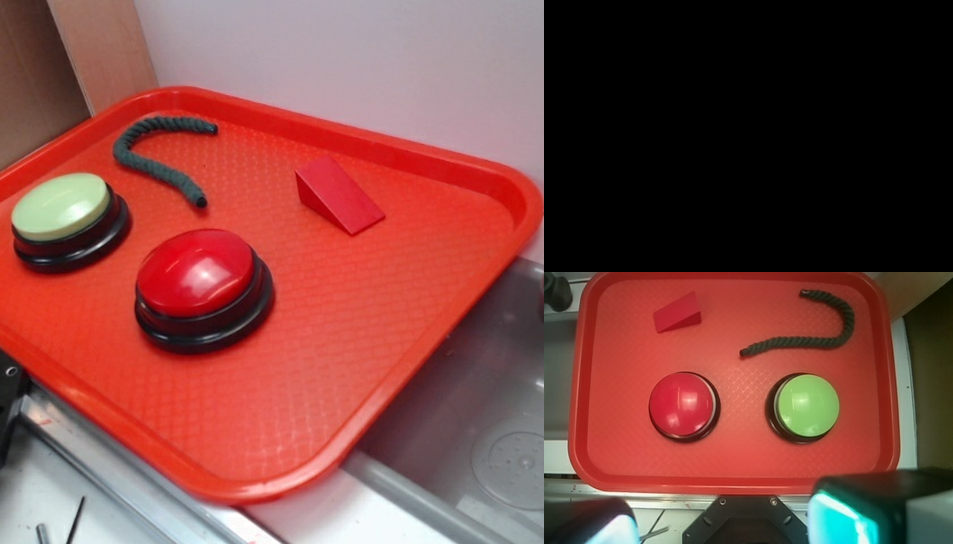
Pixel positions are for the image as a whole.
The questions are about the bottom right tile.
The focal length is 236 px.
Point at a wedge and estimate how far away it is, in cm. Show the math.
Pixel: (679, 313)
Opposite edges: (674, 301), (680, 327)
Size in pixels = √((680 - 674)² + (327 - 301)²) = 27 px
True size ≈ 3.3 cm
Distance from the camera = focal length × true size / size in pixels = 236 × 3.3 / 27 = 28.8 cm
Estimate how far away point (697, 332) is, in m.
0.306
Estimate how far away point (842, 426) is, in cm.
30.5
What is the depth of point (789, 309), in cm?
31.0
